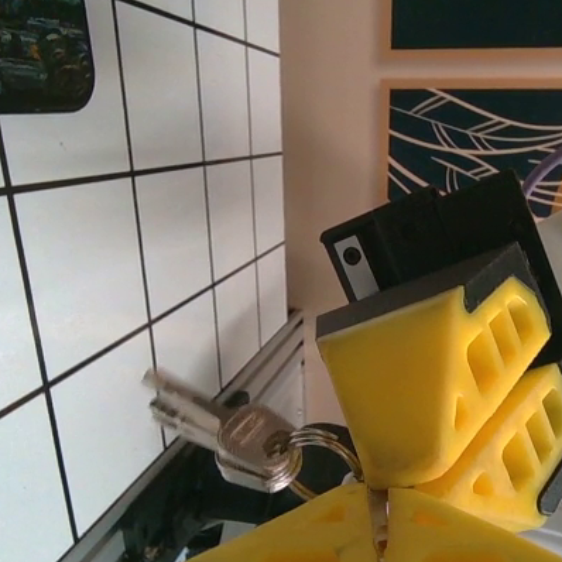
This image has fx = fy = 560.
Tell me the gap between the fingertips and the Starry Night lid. 154 millimetres from the fingertips.
